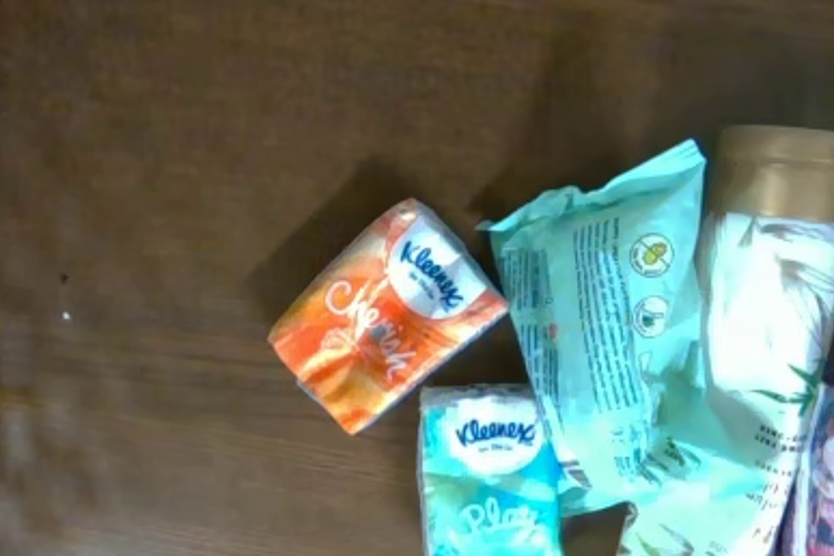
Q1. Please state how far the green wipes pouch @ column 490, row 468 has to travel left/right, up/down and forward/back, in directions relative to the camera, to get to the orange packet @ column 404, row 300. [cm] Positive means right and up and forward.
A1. -3.1, +6.0, -0.3

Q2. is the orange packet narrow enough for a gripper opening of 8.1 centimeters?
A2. Yes

